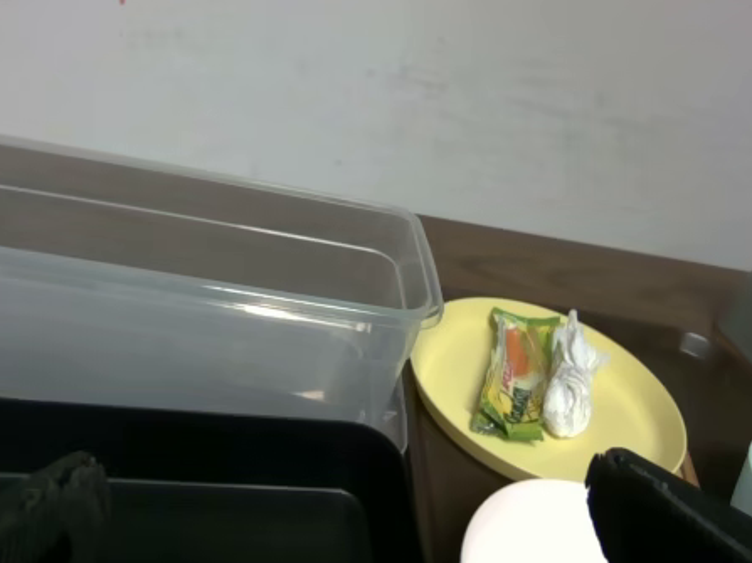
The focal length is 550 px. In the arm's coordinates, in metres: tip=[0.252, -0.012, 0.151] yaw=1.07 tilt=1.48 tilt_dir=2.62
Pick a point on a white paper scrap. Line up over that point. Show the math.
White paper scrap: pixel (572, 392)
Spot straight below the gripper: below the picture
Gap right in the picture ≈ 0.178 m
Gap up in the picture ≈ 0.201 m
Picture right, in the arm's axes = (cos(yaw), sin(yaw)) = (cos(1.07), sin(1.07)) = (0.480, 0.877)
Picture up, in the arm's axes = (-sin(yaw), cos(yaw)) = (-0.877, 0.480)
Move = gap right × picture right + gap up × picture up = 0.178 × (0.480, 0.877) + 0.201 × (-0.877, 0.480) = (-0.091, 0.253) m
New position = tip + move = (0.252, -0.012) + (-0.091, 0.253) = (0.161, 0.241) m
Length of the move = √((-0.091)² + 0.253²) = 0.269 m
Lined up to begin with (within 0.02 m)? 0.269 ≥ 0.02, so no
